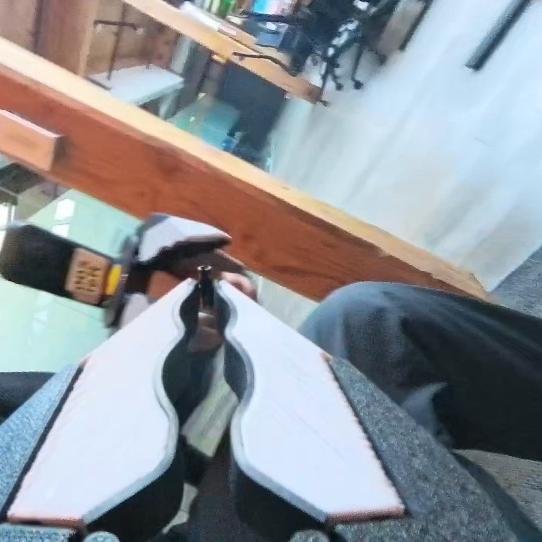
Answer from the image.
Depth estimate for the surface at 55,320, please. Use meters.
approx. 2.99 meters
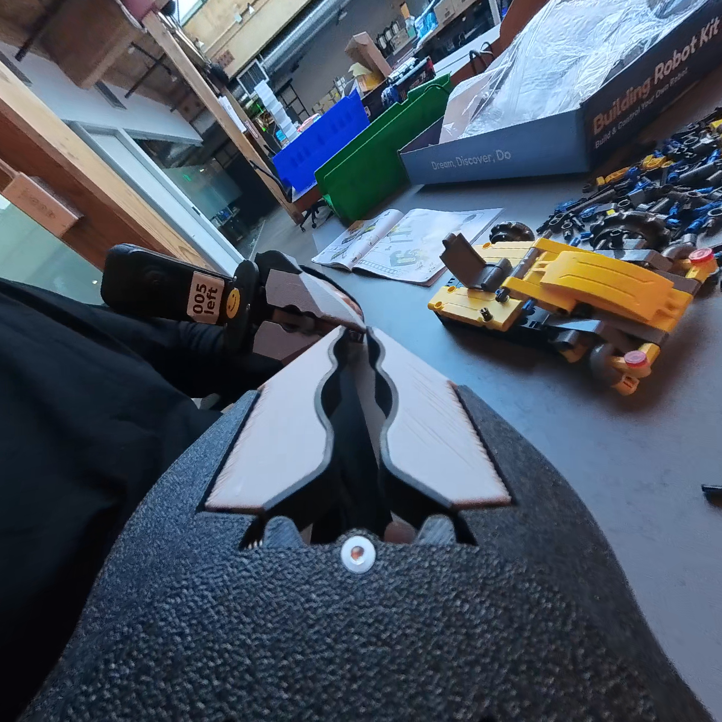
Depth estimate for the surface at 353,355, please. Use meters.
approx. 0.32 meters
